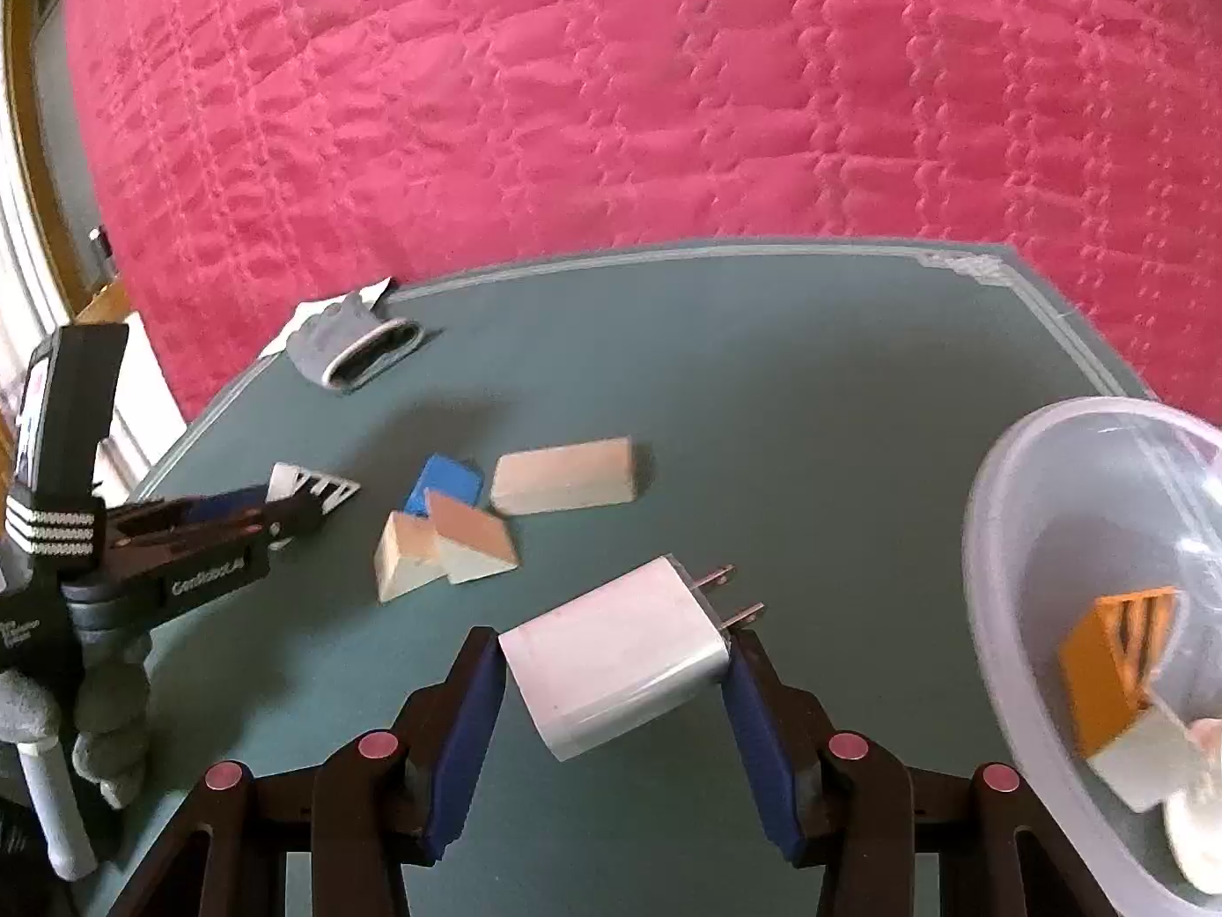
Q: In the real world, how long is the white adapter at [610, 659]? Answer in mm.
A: About 43 millimetres, I think.
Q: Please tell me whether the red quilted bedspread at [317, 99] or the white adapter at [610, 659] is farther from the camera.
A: That's the red quilted bedspread.
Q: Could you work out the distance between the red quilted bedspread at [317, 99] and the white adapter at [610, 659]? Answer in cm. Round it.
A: approx 63 centimetres
